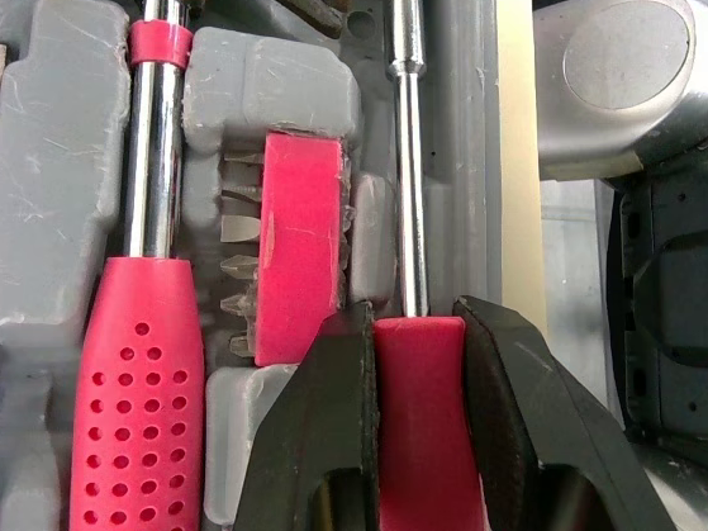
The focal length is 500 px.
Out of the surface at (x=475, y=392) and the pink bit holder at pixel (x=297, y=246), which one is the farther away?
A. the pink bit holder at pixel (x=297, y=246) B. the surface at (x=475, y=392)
A. the pink bit holder at pixel (x=297, y=246)
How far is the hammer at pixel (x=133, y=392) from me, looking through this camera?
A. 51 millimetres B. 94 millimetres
B. 94 millimetres
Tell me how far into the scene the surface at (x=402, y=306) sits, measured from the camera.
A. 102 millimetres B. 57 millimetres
A. 102 millimetres
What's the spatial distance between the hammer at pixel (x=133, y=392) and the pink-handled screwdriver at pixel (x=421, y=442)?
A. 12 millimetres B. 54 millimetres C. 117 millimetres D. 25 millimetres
B. 54 millimetres
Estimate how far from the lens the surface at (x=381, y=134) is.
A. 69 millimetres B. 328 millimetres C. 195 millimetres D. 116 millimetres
D. 116 millimetres
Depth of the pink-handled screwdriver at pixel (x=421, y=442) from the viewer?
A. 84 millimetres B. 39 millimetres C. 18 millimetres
A. 84 millimetres
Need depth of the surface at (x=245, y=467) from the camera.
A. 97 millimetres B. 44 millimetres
A. 97 millimetres
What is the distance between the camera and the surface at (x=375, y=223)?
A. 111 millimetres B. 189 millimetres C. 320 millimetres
A. 111 millimetres
